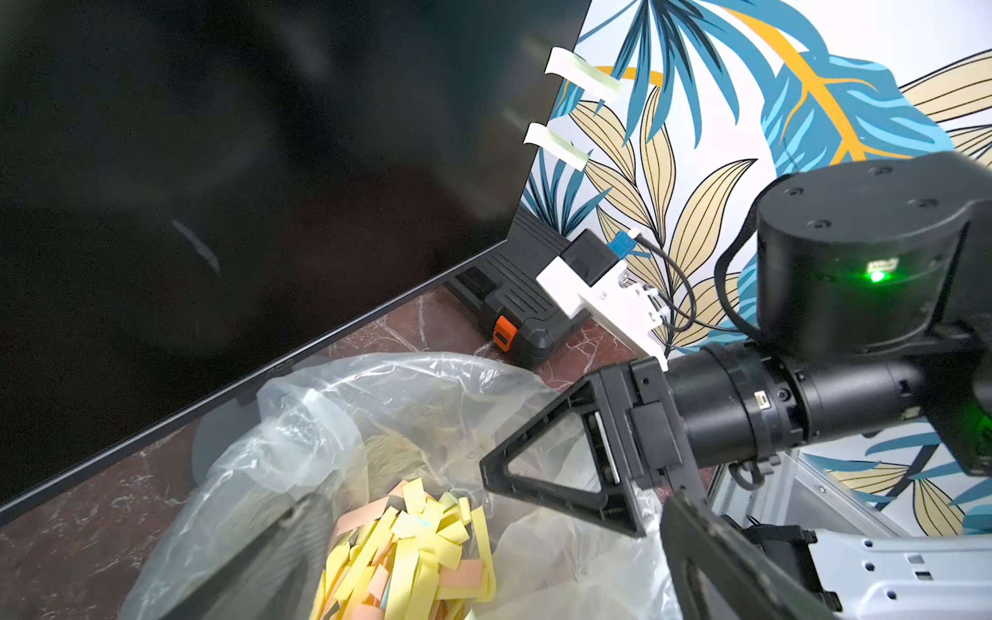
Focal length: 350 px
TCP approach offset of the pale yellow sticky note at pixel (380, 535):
10.5 cm.
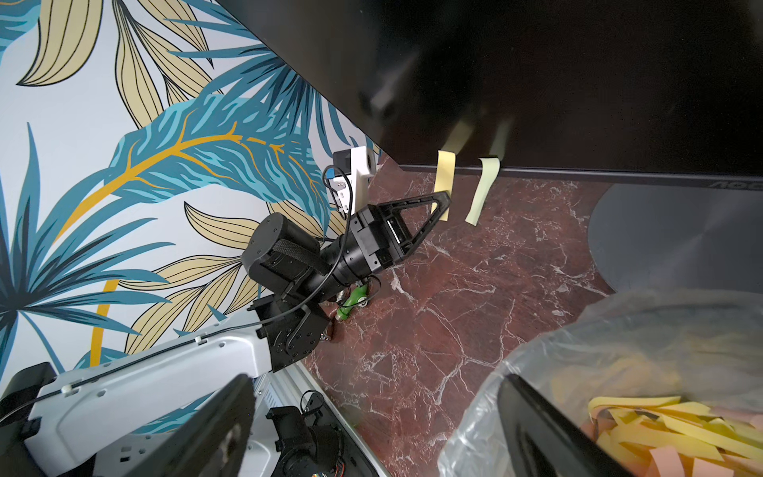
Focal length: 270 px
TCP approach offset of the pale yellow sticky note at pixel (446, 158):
24.6 cm.
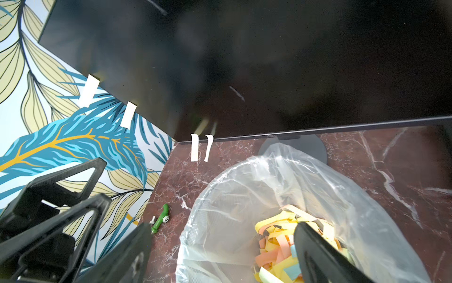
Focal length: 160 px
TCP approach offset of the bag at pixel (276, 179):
11.1 cm.
